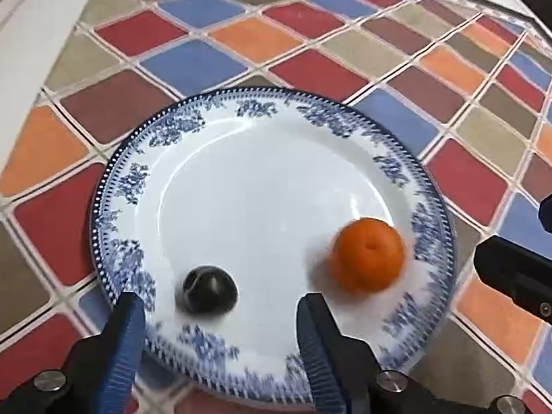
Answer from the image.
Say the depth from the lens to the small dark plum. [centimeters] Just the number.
18.7
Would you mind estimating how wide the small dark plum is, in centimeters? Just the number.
2.6
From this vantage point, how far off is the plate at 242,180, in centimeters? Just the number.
25.5
